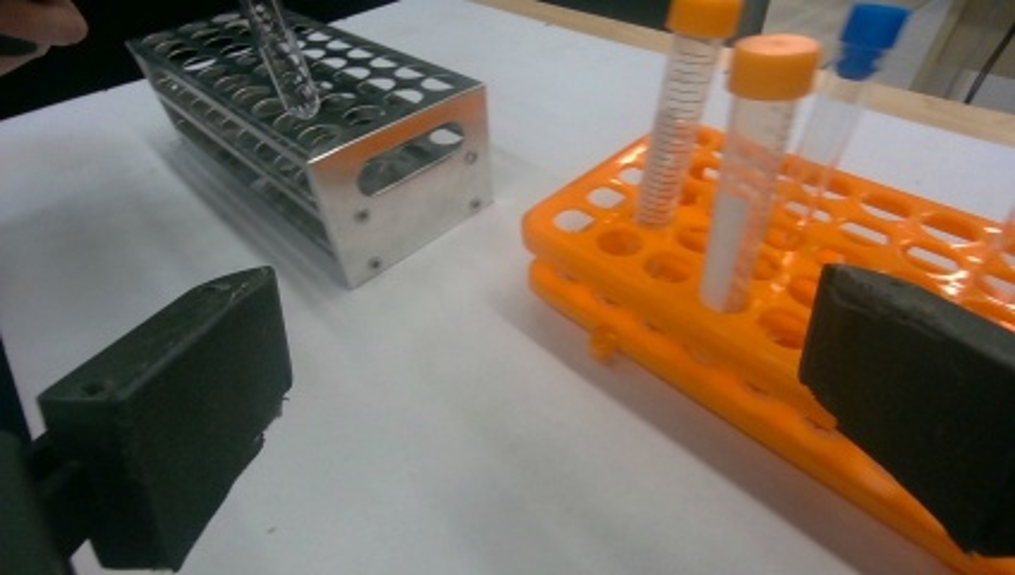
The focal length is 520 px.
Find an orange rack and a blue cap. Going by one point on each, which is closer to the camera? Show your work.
Orange rack: at (614, 271), depth ≈ 19.4 cm
Blue cap: at (872, 39), depth ≈ 15.7 cm
Compare the depths: 15.7 < 19.4
Closer to the camera: blue cap
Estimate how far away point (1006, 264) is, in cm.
18.4
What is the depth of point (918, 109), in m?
0.407
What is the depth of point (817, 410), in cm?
15.3
